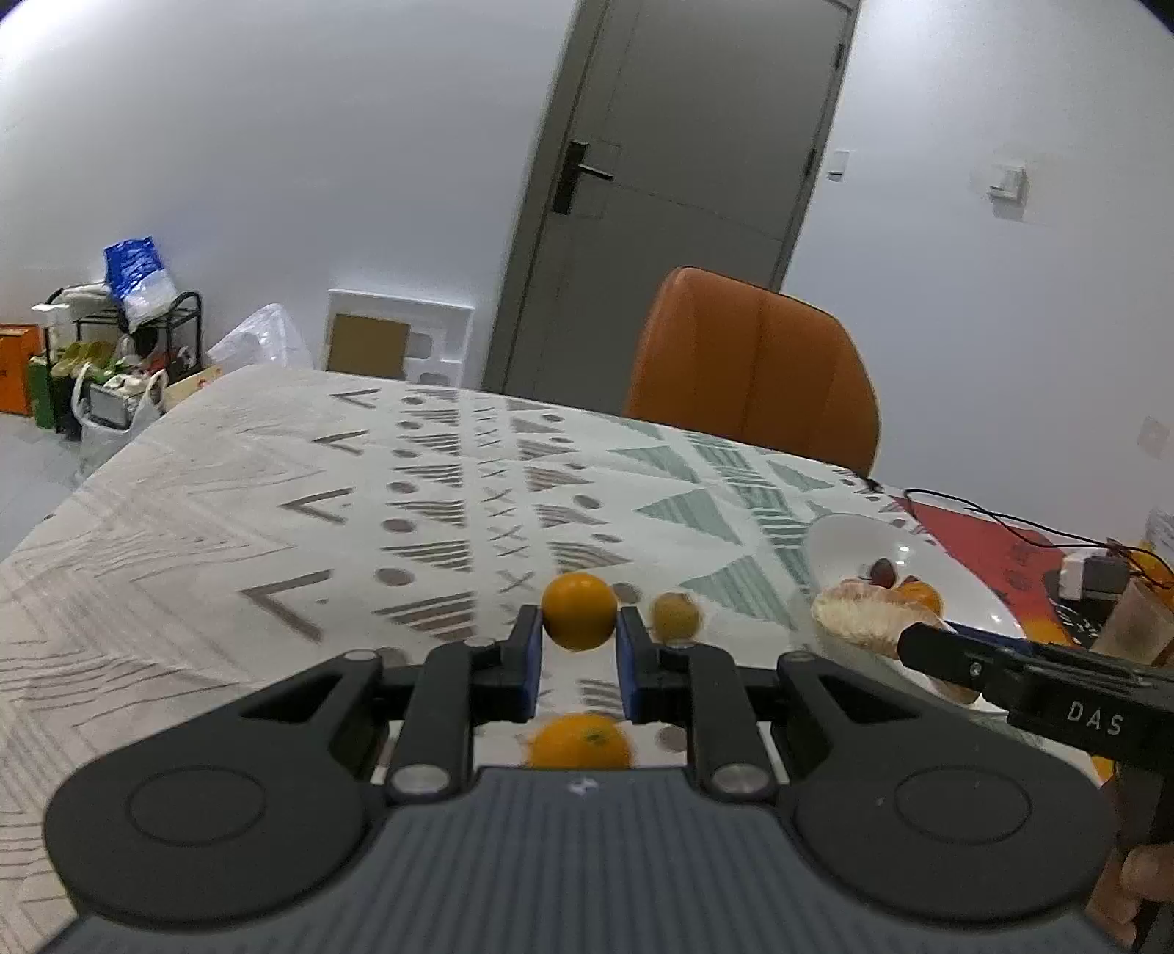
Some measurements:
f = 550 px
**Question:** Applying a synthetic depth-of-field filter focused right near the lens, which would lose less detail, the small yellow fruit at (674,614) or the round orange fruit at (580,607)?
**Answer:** the round orange fruit

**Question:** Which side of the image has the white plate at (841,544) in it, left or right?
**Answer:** right

